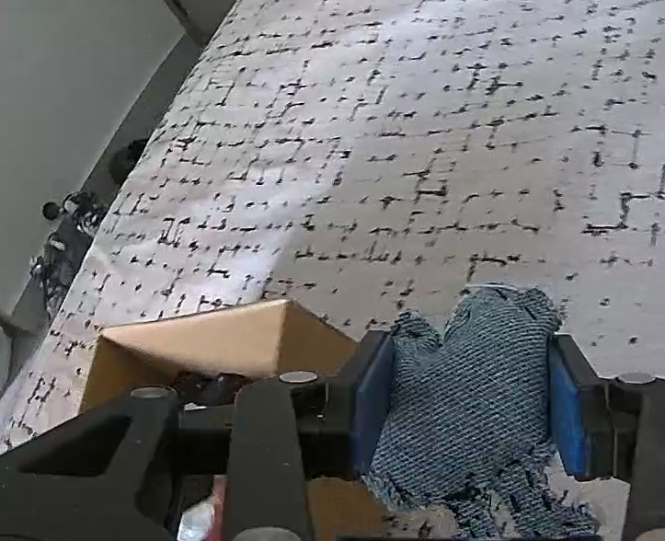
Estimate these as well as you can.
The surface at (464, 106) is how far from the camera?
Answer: 18.5in
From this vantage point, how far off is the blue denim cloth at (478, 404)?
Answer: 5.2in
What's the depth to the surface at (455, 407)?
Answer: 5.2in
